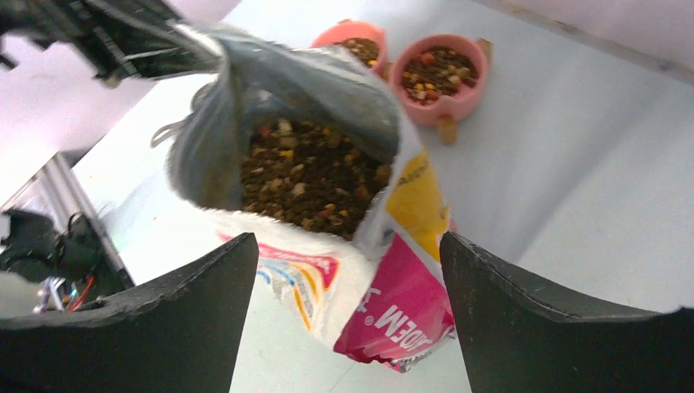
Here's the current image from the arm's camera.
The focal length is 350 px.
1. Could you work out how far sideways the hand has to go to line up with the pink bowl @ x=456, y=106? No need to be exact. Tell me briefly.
It's 135 mm right.
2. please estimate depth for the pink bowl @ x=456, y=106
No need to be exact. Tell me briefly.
445 mm, roughly.
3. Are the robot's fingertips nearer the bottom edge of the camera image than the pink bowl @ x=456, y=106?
Yes.
